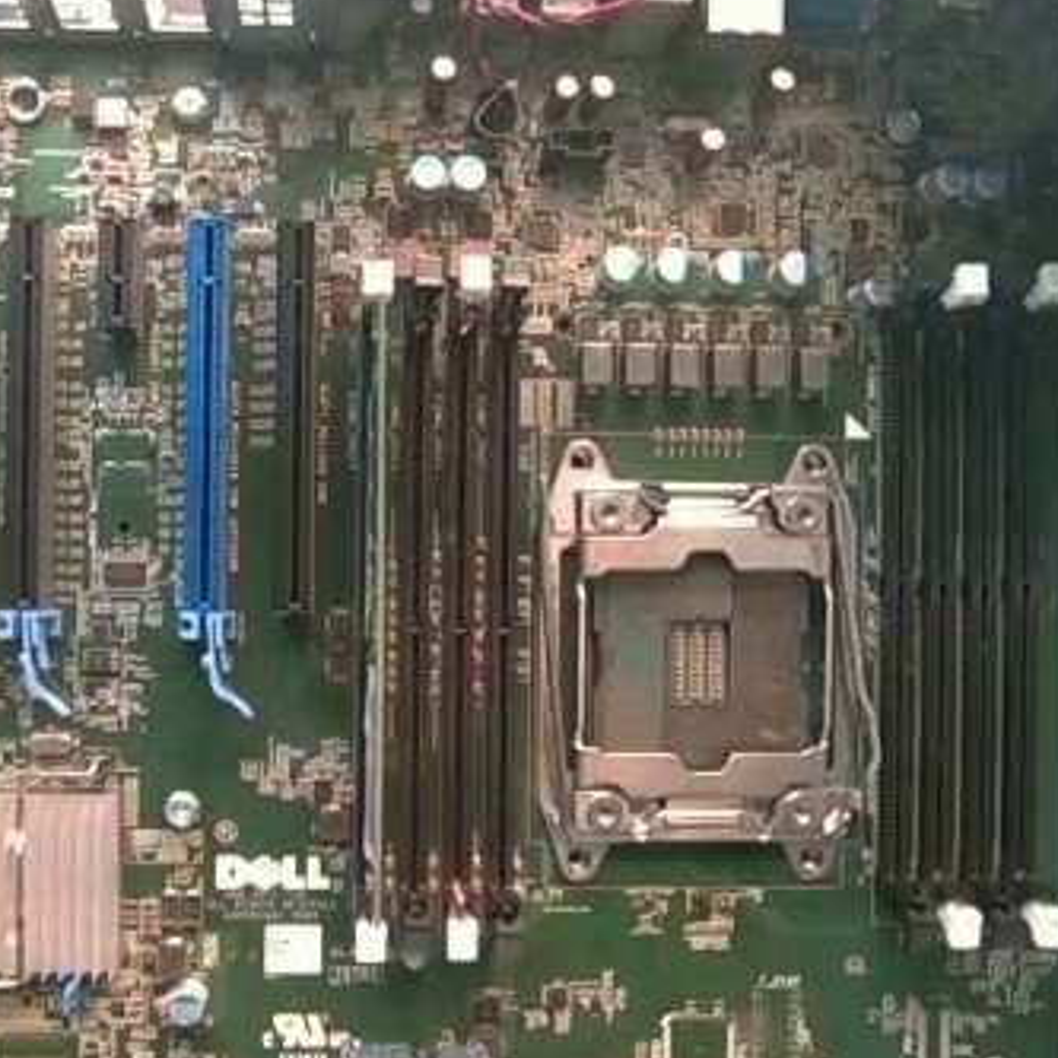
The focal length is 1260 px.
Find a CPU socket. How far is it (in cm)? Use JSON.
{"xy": [694, 694], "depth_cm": 29.6}
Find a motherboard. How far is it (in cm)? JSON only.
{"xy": [319, 497], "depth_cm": 29.5}
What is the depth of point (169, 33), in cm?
28.9
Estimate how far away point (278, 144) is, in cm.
29.5
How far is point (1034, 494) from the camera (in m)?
0.299
